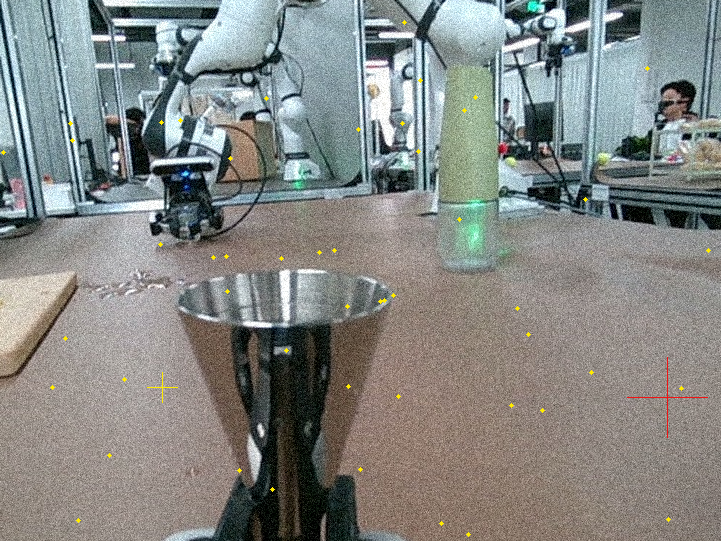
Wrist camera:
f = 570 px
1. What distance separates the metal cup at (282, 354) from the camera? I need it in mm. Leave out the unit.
104
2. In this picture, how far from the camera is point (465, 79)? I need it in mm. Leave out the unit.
660
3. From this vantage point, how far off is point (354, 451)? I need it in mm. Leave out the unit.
286
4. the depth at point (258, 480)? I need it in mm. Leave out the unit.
117
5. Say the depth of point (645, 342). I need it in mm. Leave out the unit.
424
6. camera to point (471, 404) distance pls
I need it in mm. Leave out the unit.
335
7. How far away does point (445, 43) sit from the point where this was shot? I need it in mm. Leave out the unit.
1005
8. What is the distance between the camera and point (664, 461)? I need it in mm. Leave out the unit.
266
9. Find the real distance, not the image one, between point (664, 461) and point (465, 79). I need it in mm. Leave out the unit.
499
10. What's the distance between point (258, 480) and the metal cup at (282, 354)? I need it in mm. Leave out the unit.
32
